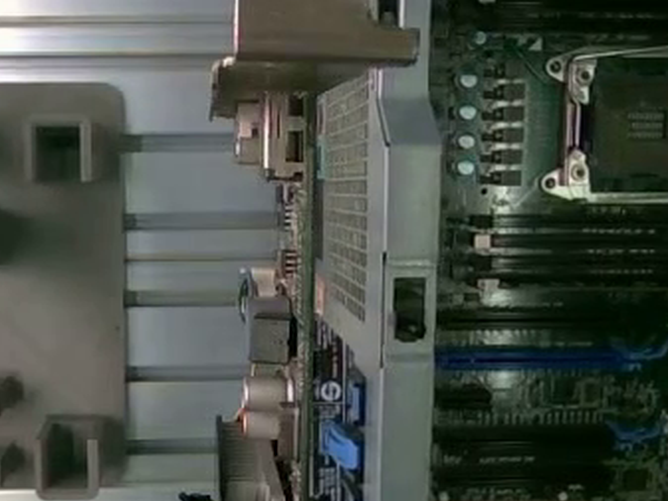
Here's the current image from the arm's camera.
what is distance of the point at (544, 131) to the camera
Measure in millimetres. 401 mm
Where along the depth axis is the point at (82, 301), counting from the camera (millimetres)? 383 mm
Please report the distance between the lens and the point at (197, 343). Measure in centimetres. 40 cm
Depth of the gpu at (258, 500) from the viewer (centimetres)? 14 cm
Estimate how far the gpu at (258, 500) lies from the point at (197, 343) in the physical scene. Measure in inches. 11 in
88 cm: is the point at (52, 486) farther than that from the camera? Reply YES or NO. NO
